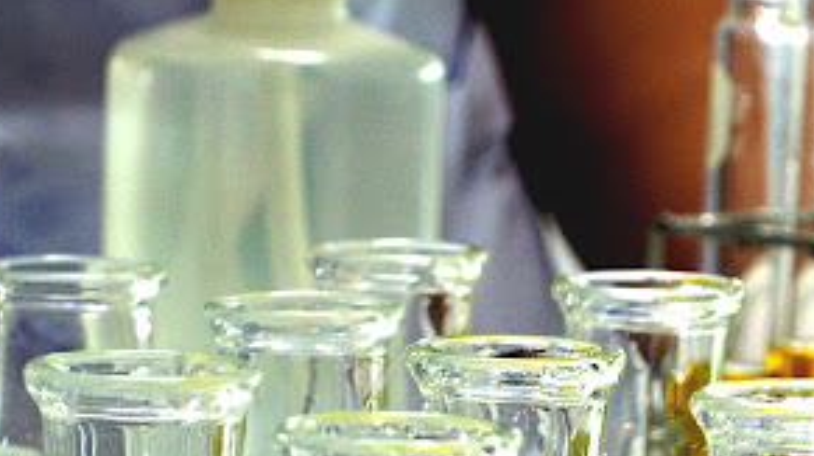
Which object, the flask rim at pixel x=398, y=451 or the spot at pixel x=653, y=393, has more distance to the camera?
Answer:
the spot at pixel x=653, y=393
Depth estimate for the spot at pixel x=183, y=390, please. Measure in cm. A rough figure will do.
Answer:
63 cm
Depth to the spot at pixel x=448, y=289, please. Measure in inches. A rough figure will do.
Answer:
30 in
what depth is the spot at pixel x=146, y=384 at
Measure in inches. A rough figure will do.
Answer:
25 in
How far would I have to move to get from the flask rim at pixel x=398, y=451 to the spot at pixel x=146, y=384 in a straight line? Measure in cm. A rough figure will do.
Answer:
6 cm
